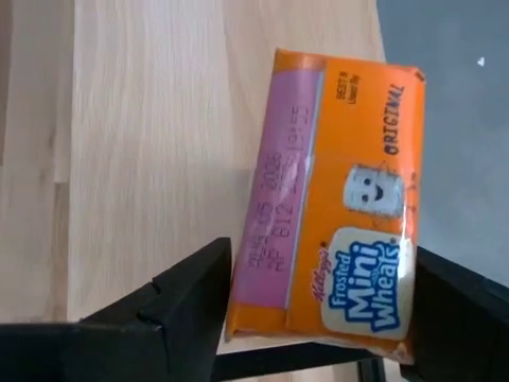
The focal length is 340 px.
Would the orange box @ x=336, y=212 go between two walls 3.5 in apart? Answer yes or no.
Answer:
Yes
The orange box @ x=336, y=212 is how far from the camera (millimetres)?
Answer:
That's 81 mm.
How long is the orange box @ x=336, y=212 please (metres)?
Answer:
Roughly 0.070 m.
